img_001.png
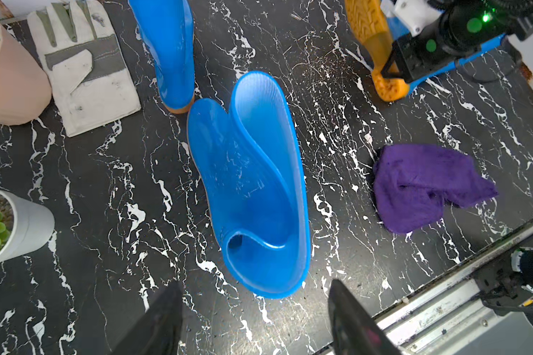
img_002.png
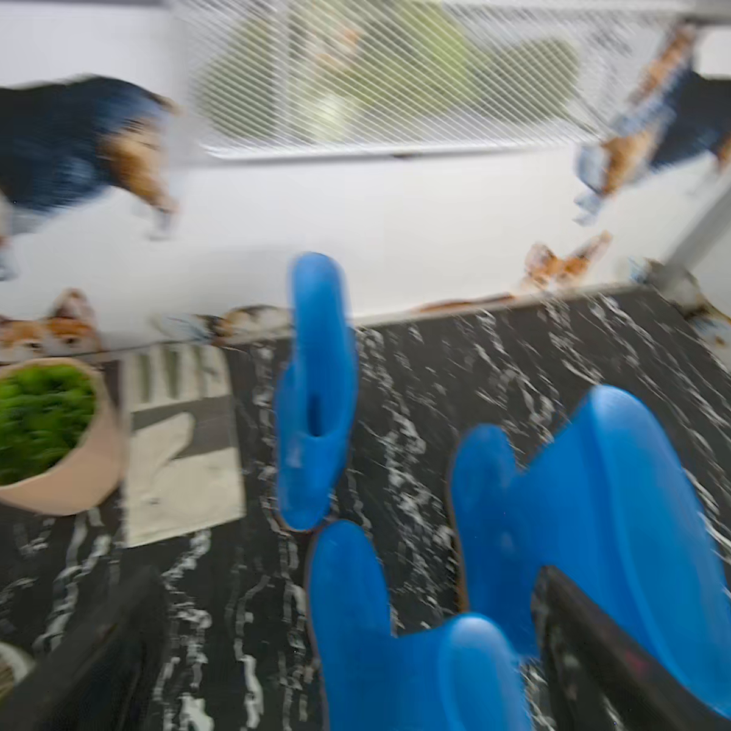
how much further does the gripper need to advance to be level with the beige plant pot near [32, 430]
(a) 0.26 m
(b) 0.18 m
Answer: a
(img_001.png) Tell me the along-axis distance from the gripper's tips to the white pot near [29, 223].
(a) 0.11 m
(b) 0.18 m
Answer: b
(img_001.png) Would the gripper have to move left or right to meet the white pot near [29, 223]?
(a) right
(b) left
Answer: b
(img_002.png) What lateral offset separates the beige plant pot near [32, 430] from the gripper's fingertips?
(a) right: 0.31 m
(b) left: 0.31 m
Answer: b
